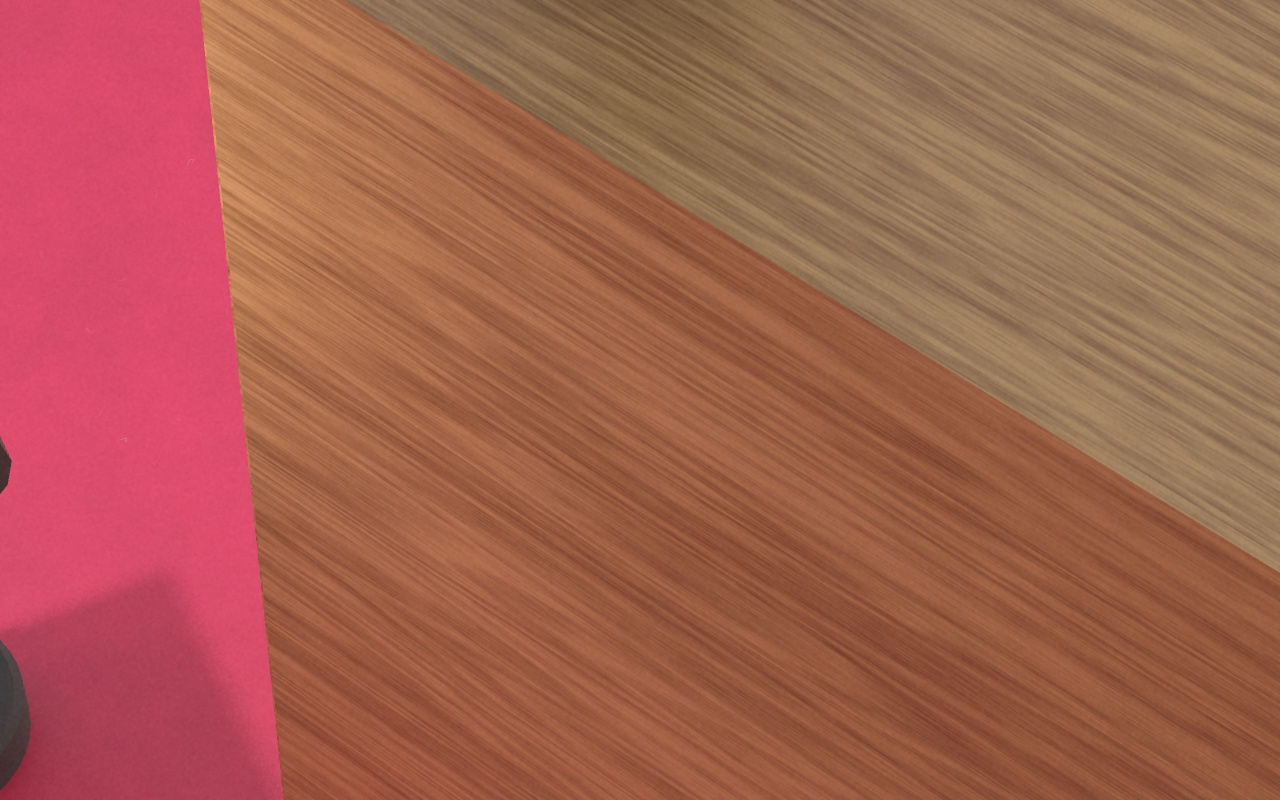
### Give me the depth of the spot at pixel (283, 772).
1.41 m

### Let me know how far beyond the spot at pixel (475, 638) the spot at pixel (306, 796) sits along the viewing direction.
0.22 m

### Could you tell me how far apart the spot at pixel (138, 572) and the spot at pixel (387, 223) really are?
0.57 m

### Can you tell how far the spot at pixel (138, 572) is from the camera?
1.55 m

